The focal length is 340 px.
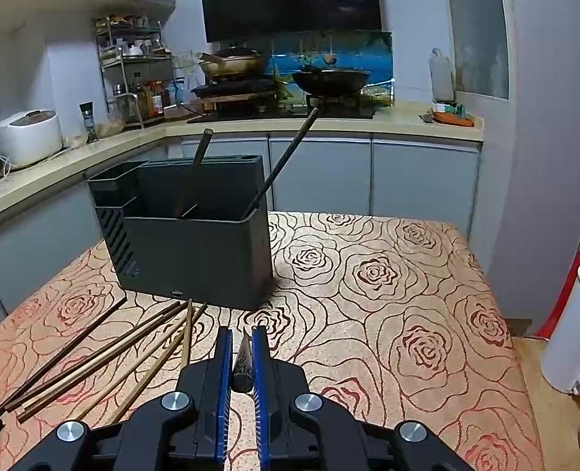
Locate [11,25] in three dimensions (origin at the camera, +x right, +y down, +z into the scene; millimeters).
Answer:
(-1136, -951, 843)

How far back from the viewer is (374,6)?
119.9cm

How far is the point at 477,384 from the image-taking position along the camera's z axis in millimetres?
260

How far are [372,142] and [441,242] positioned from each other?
65.0cm

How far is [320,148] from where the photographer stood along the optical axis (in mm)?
1131

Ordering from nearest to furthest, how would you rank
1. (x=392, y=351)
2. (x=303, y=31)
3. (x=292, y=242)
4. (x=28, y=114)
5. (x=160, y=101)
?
(x=392, y=351)
(x=292, y=242)
(x=28, y=114)
(x=303, y=31)
(x=160, y=101)

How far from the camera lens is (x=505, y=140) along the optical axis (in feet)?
2.492

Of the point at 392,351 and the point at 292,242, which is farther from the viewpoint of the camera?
the point at 292,242

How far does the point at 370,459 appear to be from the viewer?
0.064 meters

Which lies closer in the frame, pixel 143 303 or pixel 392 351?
pixel 392 351

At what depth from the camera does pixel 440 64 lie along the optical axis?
1255 mm

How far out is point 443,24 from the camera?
1.233 m

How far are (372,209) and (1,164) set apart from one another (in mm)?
1359

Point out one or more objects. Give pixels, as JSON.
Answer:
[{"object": "thin dark stick", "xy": [243, 367]}]

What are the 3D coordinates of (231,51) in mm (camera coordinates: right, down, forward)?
(-223, -795, 1275)

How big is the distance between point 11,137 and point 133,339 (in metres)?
1.071

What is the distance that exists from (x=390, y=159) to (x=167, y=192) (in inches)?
34.57

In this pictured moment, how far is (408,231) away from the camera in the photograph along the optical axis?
1.790ft
